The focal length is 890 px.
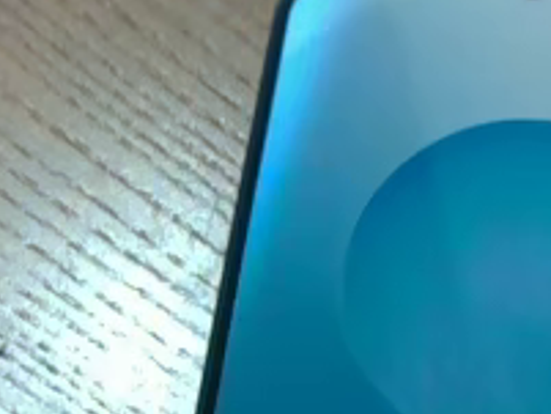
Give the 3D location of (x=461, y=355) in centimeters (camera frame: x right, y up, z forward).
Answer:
(2.0, -1.6, 9.6)

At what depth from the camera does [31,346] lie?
6.55 inches

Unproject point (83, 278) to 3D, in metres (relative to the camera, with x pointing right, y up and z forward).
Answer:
(-0.031, -0.013, 0.162)

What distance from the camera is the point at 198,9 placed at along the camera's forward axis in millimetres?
151

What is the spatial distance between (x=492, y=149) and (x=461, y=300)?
0.019 m

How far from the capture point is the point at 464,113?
107 millimetres

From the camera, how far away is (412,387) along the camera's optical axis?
96 millimetres

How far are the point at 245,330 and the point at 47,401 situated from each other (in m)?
0.075

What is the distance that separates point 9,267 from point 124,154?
0.028 meters

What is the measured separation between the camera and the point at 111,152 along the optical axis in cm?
15.7

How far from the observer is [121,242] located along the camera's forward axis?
0.160 meters

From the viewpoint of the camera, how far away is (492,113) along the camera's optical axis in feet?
0.348

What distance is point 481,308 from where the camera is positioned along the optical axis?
0.097 meters

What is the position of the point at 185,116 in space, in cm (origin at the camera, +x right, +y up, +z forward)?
(-1.3, 1.4, 15.4)

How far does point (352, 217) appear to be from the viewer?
0.106 metres

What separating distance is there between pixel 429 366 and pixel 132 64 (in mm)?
79

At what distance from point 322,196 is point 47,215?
0.221 feet
